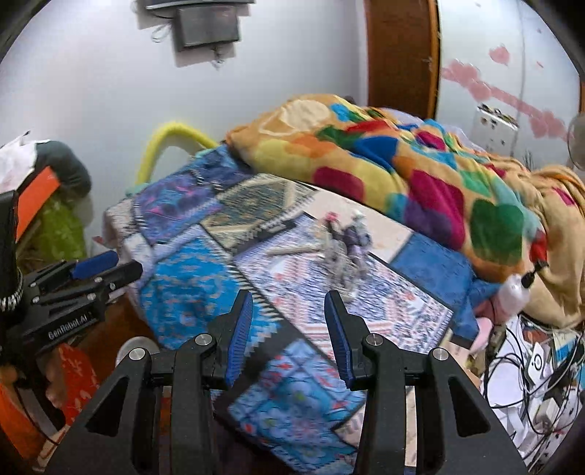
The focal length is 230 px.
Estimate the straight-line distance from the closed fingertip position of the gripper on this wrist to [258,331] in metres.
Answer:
0.174

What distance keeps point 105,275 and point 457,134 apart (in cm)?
122.2

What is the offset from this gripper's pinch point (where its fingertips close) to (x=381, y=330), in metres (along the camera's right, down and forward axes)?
(0.124, 0.078, 0.128)

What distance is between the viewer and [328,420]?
0.639 feet

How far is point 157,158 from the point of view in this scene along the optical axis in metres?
1.068

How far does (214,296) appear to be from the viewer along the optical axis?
32.5cm

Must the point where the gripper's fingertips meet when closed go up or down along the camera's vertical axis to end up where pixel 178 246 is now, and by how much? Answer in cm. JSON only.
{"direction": "up", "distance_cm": 2.9}

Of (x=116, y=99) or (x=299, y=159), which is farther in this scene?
(x=116, y=99)

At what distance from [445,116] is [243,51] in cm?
168.3

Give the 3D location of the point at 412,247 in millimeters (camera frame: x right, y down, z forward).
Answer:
(220, 10, 346)

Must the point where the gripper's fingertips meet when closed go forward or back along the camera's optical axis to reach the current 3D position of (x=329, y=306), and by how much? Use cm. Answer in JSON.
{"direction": "back", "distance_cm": 2.4}

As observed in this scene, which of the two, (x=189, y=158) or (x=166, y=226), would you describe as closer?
(x=166, y=226)

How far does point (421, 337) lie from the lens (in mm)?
238

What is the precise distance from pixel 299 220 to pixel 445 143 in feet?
2.466

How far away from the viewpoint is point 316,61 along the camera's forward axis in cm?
156.3

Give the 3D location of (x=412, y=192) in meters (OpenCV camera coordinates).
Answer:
(0.275, -0.109, 0.424)

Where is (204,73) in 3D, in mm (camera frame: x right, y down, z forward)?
(-486, -1007, 1007)

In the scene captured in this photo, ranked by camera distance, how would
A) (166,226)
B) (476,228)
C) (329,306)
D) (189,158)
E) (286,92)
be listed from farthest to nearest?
1. (286,92)
2. (189,158)
3. (166,226)
4. (476,228)
5. (329,306)

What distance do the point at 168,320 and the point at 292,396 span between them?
0.252 meters

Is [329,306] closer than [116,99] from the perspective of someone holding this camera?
Yes

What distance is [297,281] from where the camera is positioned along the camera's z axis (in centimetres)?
32.9

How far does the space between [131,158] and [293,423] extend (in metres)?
1.311

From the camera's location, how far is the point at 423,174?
0.409 m

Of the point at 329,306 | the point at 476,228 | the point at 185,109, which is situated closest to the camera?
the point at 329,306

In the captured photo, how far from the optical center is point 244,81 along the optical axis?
1.234 meters

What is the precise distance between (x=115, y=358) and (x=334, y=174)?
1.081 meters

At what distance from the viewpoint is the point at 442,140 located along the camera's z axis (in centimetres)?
67.1
